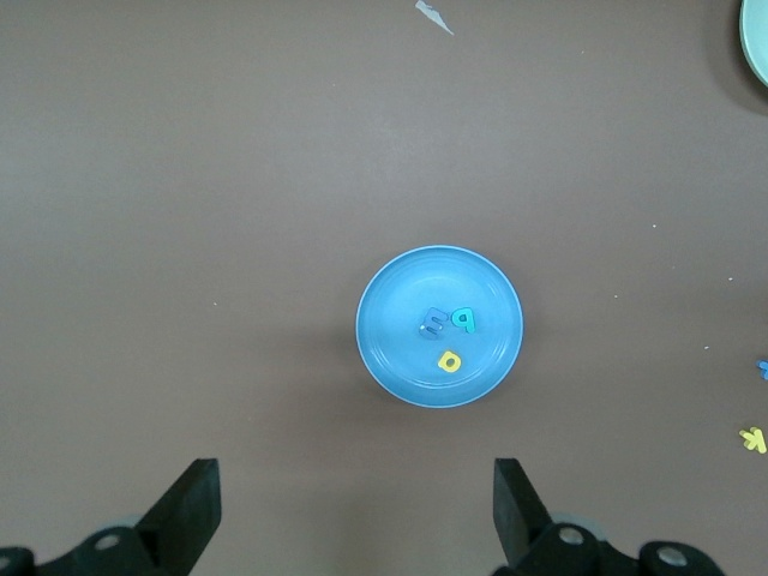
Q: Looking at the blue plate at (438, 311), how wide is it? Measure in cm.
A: The blue plate at (438, 311): about 19.6 centimetres.
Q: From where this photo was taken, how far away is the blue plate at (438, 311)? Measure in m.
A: Estimated at 0.566 metres.
